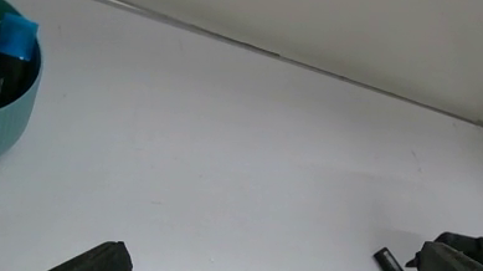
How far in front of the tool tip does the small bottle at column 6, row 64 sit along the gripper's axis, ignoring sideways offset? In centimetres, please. 24.9 centimetres
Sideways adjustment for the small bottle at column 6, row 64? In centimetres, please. Left by 22.5 centimetres
